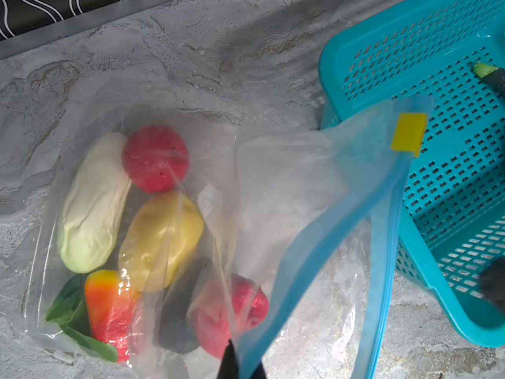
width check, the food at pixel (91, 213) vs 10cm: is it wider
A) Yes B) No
B
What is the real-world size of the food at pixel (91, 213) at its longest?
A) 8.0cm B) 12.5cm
B
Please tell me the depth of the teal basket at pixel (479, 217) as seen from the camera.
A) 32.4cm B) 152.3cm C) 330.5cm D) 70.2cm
A
